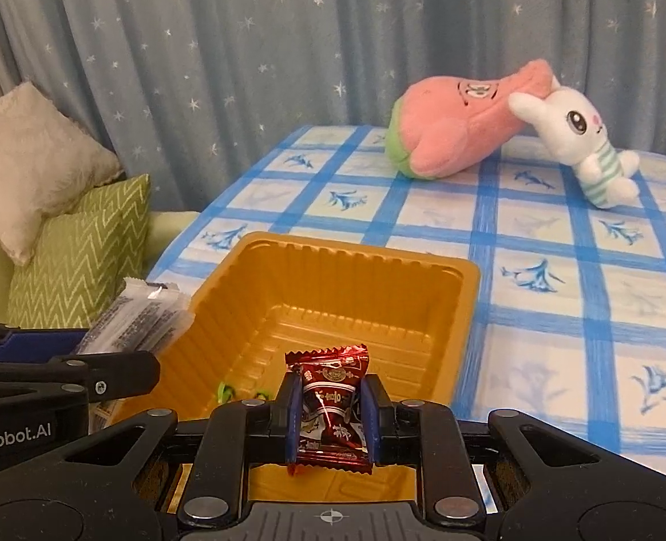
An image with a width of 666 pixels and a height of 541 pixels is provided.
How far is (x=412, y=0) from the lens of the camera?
62.6cm

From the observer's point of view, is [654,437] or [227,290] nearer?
[654,437]

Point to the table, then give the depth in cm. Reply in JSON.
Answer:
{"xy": [589, 298], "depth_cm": 35.3}

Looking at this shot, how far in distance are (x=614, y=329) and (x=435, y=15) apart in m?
0.615

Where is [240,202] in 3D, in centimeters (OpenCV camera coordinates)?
(-12.7, -9.4, 57.4)

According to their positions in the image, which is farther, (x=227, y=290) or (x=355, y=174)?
(x=355, y=174)

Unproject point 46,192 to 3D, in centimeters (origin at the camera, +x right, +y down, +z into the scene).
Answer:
(-67.9, -19.0, 84.2)

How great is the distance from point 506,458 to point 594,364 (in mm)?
292

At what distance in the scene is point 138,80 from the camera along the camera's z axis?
0.904m

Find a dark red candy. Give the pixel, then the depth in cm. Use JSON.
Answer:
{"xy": [329, 401], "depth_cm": 13.4}

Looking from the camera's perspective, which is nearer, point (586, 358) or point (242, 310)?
point (586, 358)

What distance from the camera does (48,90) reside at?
95.8 centimetres

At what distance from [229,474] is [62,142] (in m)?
1.160

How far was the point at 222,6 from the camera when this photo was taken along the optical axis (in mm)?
714

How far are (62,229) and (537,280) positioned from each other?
2.964 feet

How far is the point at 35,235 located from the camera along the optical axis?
2.648 feet

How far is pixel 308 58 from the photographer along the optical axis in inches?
29.15

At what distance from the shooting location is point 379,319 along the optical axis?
0.369 meters

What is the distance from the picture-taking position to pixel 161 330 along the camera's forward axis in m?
0.187
